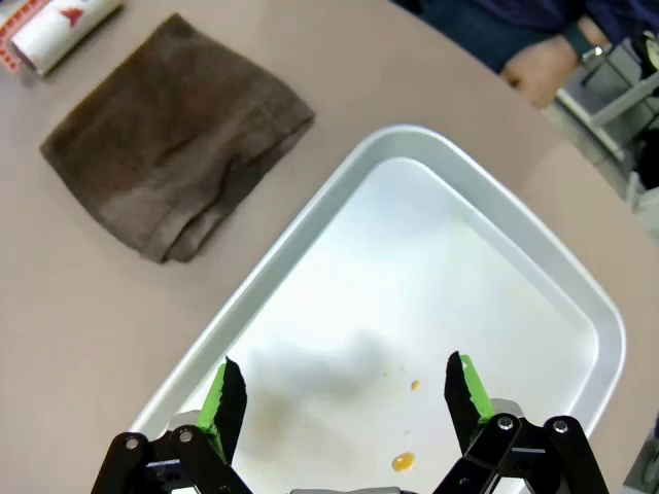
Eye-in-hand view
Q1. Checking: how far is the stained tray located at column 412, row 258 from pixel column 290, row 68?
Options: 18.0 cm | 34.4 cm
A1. 18.0 cm

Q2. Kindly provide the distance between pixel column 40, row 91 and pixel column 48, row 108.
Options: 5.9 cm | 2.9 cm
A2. 2.9 cm

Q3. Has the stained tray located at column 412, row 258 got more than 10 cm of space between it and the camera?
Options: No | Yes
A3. Yes

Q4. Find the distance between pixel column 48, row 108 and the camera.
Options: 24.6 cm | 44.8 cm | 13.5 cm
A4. 24.6 cm

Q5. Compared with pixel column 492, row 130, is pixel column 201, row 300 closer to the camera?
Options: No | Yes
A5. Yes

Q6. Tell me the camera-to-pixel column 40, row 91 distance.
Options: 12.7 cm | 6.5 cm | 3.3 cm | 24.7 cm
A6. 24.7 cm

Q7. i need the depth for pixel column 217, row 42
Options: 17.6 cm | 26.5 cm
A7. 26.5 cm

